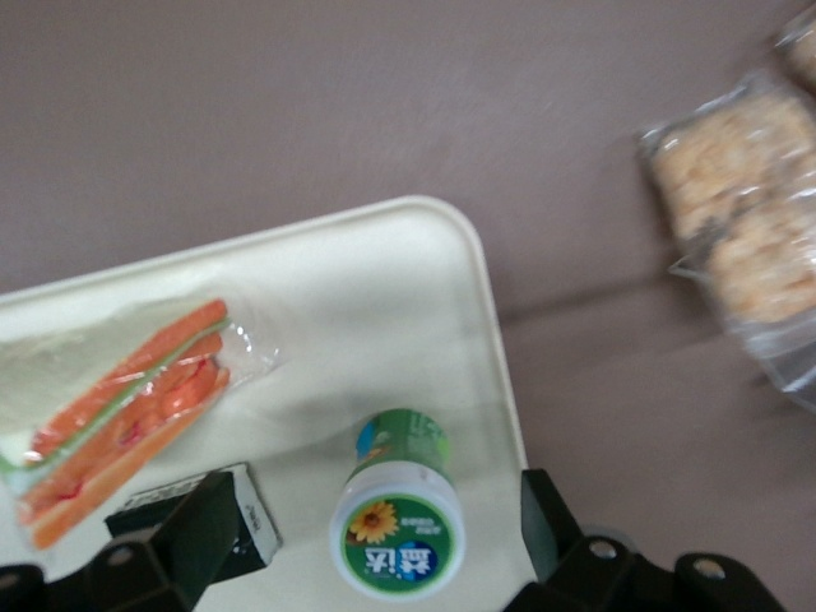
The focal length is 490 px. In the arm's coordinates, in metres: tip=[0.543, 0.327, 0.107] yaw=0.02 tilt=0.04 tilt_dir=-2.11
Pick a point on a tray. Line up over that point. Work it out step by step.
Tray: at (372, 300)
Where the gripper would land: (401, 370)
Offset right in the image ≈ -0.014 m
Offset up in the image ≈ 0.038 m
Image right, in the arm's axes = (cos(yaw), sin(yaw)) = (cos(0.02), sin(0.02)) = (1.000, 0.020)
Image up, in the arm's axes = (-sin(yaw), cos(yaw)) = (-0.020, 1.000)
Move = offset right × image right + offset up × image up = -0.014 × (1.000, 0.020) + 0.038 × (-0.020, 1.000) = (-0.015, 0.038) m
Goal = tip + move = (0.543, 0.327) + (-0.015, 0.038) = (0.528, 0.365) m
Length of the move = √((-0.015)² + 0.038²) = 0.041 m
Lined up before the move (within 0.02 m)? 0.041 ≥ 0.02, so no
